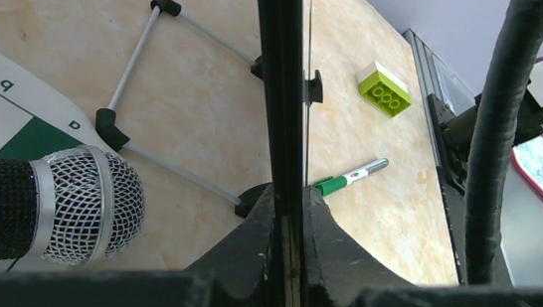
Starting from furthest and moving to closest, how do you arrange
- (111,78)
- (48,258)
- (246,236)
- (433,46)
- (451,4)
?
(433,46), (451,4), (111,78), (48,258), (246,236)

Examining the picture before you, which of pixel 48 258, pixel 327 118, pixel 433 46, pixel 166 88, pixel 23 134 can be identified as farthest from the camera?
pixel 433 46

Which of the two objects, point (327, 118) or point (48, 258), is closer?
point (48, 258)

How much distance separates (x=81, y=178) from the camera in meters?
0.170

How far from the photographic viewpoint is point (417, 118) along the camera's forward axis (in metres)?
0.614

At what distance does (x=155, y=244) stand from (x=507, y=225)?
0.583m

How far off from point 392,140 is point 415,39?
412 mm

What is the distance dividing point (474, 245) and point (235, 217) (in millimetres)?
201

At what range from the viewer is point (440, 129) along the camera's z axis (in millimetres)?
628

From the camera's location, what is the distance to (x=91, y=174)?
173mm

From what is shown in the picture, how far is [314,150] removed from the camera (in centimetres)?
38.8

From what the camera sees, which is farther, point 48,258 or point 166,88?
point 166,88

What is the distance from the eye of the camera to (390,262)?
37.8 centimetres

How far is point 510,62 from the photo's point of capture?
0.077 m

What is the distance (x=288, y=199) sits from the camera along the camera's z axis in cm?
9.3

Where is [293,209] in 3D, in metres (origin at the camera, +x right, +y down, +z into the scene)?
(0.005, 0.012, 0.095)

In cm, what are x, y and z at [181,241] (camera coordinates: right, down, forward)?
(-5.0, 5.0, 24.6)

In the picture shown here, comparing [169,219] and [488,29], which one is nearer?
[169,219]

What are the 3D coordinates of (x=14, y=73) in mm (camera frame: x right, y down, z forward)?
(-133, -42, 226)

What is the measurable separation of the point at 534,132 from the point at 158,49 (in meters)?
0.480

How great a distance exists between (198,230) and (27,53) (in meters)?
0.138

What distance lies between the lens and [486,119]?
0.281ft

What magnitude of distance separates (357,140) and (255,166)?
0.562 feet
